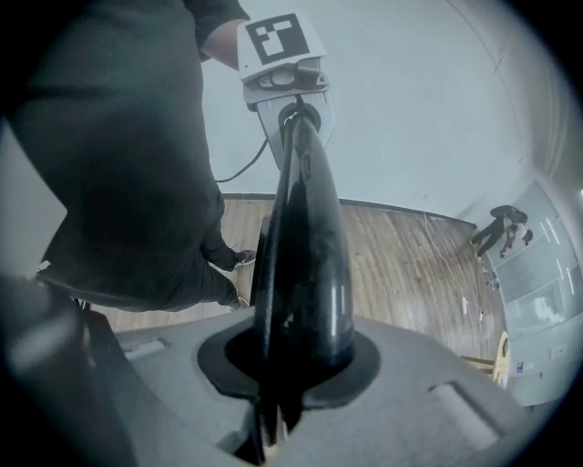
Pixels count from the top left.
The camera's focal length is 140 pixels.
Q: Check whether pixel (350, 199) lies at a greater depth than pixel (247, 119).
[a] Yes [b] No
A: a
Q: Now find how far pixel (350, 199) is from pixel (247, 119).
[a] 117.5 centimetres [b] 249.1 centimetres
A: a
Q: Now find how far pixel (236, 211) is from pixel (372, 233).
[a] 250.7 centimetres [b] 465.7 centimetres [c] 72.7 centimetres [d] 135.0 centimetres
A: d
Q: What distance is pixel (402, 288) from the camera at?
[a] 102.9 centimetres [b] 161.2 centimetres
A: a
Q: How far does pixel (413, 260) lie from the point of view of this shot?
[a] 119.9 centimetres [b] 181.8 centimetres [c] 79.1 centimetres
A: a
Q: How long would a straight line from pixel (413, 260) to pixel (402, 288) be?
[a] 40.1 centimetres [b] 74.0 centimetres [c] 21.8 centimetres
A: a
